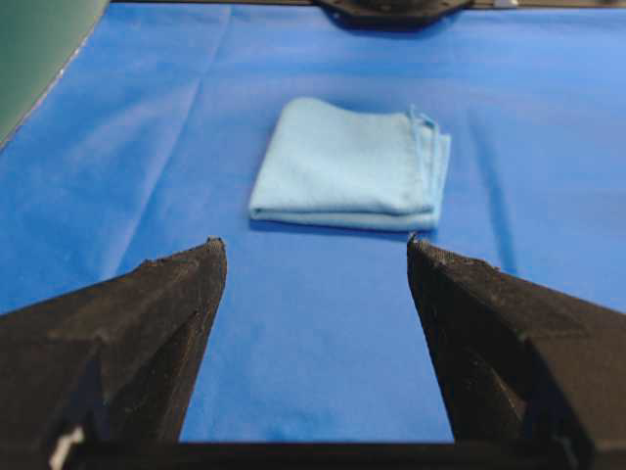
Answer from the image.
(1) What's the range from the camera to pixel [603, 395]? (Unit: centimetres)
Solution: Roughly 8.7cm.
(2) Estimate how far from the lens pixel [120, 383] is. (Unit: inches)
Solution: Roughly 3.9in.
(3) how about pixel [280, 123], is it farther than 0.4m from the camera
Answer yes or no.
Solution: Yes.
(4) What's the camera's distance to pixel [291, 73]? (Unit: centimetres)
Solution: Roughly 66.2cm.
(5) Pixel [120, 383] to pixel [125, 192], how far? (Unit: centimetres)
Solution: Roughly 43.8cm.
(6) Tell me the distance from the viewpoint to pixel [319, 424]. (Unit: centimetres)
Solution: Roughly 35.5cm.
